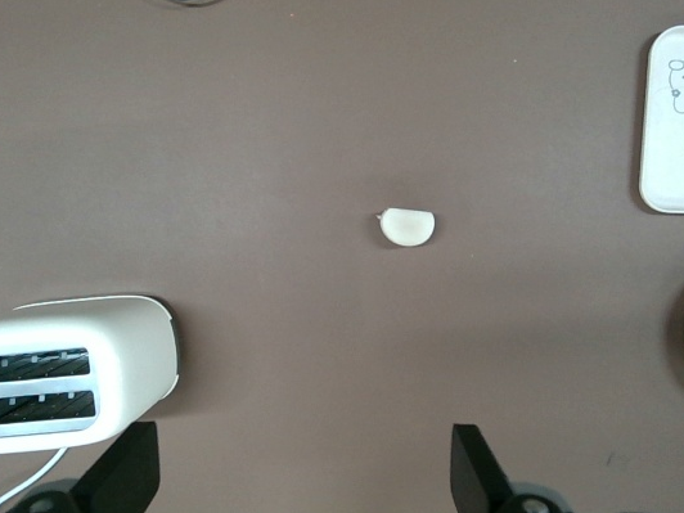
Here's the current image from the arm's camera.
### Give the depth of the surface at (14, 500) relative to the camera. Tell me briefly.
It's about 62.6 centimetres away.

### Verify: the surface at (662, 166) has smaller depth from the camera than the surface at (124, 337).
Nope.

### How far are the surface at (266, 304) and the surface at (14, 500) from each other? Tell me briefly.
It's about 41.6 centimetres.

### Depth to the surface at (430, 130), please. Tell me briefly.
61.0 centimetres from the camera.

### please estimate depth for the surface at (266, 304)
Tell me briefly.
Its depth is about 61.8 centimetres.

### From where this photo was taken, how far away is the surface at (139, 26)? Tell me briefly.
I'd estimate 60.3 centimetres.

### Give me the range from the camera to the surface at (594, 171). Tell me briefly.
Around 61.3 centimetres.

